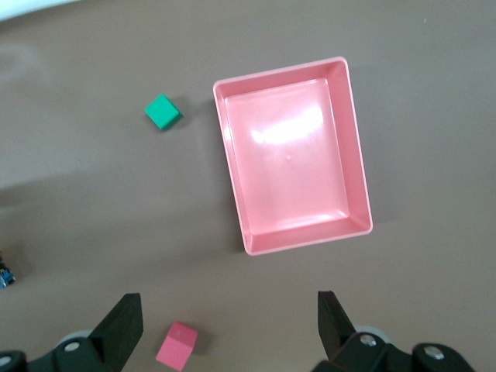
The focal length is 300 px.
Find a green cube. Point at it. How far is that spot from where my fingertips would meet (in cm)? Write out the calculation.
Where the fingertips would meet: pixel (230, 296), depth: about 16.4 cm
Green cube: pixel (164, 114), depth: about 58.5 cm
Forward = object depth - fingertip depth = 58.5 - 16.4 = 42.1 cm
Right of the fingertips: about -15.6 cm
Down from the fingertips: about -20.2 cm
Total distance = sqrt(forward^2 + right^2 + down^2) = sqrt(42.1^2 + (-15.6)^2 + (-20.2)^2) = 49.2 cm
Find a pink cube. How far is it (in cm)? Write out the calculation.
Location: (176, 349)
Edges: (165, 340), (191, 353)
Apparent size = sqrt((191 - 165)^2 + (353 - 340)^2) = 29 px
Physical size: about 6.2 cm
Distance = focal length * physical size / apparent size = 300 * 6.2 / 29 = 64.1 cm
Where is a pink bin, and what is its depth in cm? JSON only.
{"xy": [288, 119], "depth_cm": 62.8}
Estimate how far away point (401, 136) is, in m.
0.628
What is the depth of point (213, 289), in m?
0.672
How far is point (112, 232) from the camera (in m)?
0.660
